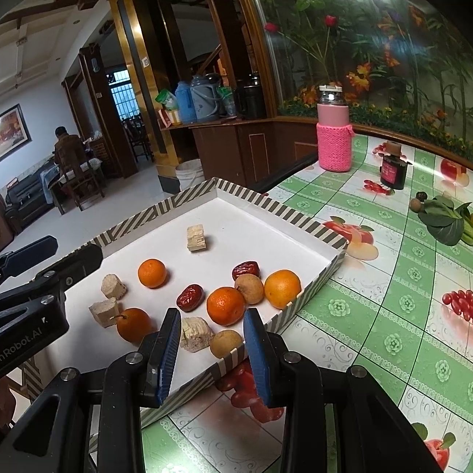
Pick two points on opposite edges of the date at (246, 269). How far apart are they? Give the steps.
True size ≈ 2.7 cm
Edge pixels: (231, 272), (259, 268)
Size in the image = √((259 - 231)² + (272 - 268)²) = 28 px
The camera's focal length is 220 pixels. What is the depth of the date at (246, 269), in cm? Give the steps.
Depth = focal length · true size / size in the image = 220 · 2.7 / 28 = 21.2 cm
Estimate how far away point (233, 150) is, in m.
1.376
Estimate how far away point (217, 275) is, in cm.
23.9
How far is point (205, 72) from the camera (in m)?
1.473
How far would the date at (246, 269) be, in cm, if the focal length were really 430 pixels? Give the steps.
Depth = focal length · true size / size in the image = 430 · 2.7 / 28 = 41.5 cm
